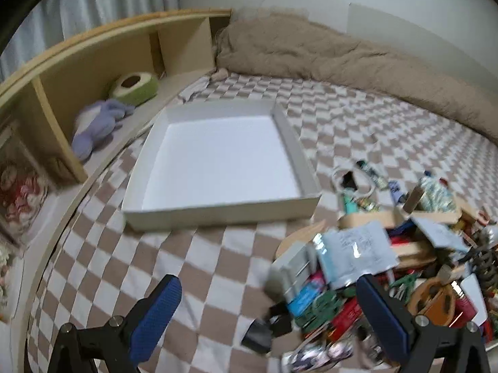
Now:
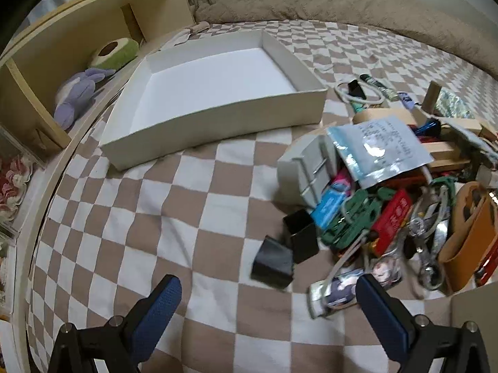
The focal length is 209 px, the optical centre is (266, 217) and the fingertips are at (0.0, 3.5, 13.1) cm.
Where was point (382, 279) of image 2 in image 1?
[335, 355]
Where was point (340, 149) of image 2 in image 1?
[321, 255]
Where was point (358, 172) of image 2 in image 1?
[331, 276]
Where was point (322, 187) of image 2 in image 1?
[302, 281]
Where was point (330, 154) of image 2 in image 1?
[312, 259]
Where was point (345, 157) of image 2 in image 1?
[323, 263]
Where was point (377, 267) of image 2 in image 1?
[333, 346]
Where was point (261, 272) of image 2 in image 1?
[249, 342]
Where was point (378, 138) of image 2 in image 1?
[353, 248]
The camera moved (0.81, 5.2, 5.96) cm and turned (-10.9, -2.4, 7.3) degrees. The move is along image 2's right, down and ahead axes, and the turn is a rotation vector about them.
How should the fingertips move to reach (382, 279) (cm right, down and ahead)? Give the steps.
Same point in image 1: (335, 355)
Lens distortion: too large to triangulate
Depth: about 13.9 cm
Right of the camera: about 8.9 cm
Down from the camera: about 4.8 cm
From the fingertips = (right, down, depth) - fingertips = (8.9, 4.8, 13.9) - (0.0, 3.5, 13.1) = (8.9, 1.3, 0.8) cm
Between the fingers? no
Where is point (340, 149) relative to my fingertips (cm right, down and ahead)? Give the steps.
Same point in image 1: (321, 255)
Lens distortion: too large to triangulate
Depth: about 17.1 cm
Right of the camera: about 6.6 cm
Down from the camera: about -6.1 cm
From the fingertips = (right, down, depth) - fingertips = (6.6, -6.1, 17.1) - (0.0, 3.5, 13.1) = (6.6, -9.6, 4.0) cm
Between the fingers? no
